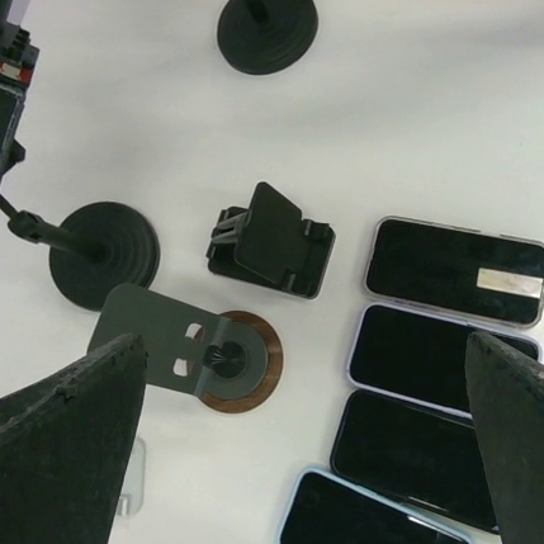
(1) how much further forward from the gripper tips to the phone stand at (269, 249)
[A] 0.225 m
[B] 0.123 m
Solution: A
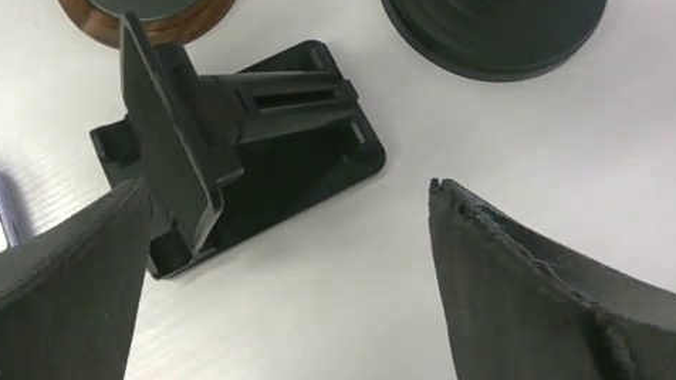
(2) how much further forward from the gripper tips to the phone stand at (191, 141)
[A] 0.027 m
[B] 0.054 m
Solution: A
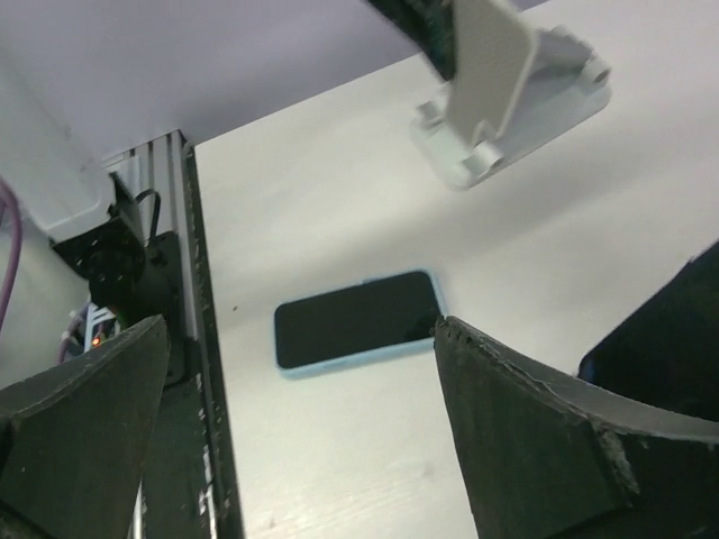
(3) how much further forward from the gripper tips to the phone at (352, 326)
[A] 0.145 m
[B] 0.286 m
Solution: A
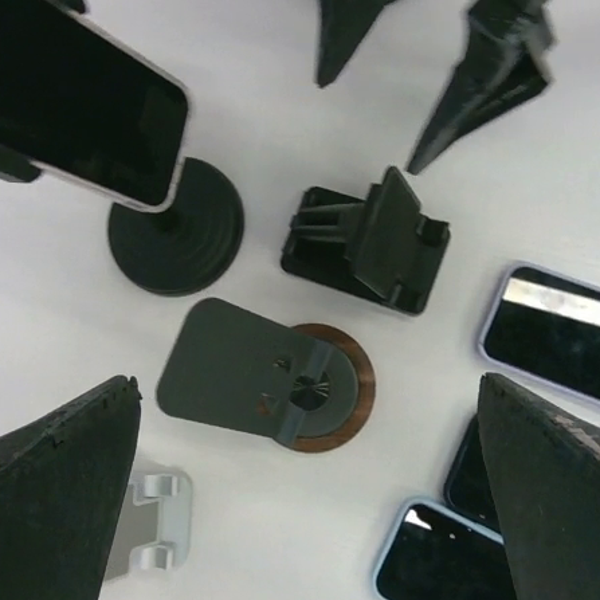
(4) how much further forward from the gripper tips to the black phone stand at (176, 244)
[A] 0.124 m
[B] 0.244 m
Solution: B
